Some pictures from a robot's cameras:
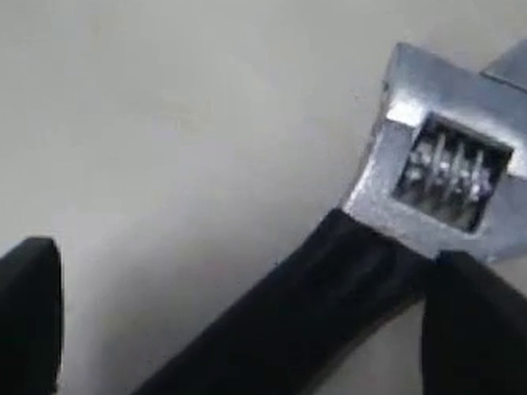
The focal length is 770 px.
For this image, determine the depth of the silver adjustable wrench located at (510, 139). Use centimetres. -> ~13.0 cm
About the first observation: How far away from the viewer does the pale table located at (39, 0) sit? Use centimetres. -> ~15.3 cm
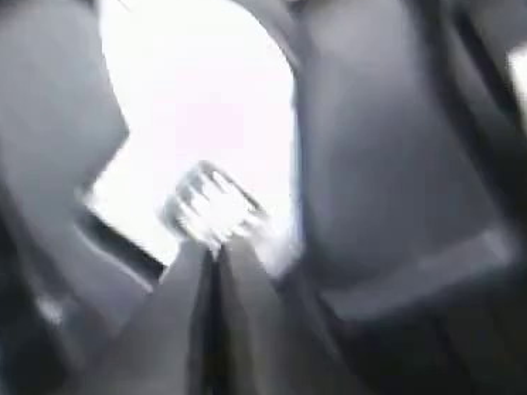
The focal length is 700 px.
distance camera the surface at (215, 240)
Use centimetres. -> ~14.4 cm
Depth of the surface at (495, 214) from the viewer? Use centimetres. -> ~12.7 cm
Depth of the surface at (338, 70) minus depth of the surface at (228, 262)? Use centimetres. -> ~2.0 cm
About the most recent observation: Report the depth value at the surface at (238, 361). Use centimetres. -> ~8.4 cm
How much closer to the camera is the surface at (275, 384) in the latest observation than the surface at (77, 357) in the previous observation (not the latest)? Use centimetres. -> 6.8 cm
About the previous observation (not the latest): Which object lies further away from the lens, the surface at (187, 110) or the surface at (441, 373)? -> the surface at (187, 110)
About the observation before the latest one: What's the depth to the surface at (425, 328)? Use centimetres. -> ~12.3 cm
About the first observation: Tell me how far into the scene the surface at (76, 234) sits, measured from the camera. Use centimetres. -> ~14.7 cm
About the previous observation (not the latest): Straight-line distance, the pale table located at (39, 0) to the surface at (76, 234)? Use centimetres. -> ~4.8 cm
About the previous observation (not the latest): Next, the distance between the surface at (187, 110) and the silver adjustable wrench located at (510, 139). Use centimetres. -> ~5.9 cm
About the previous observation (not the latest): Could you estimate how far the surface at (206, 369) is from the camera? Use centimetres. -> ~13.4 cm
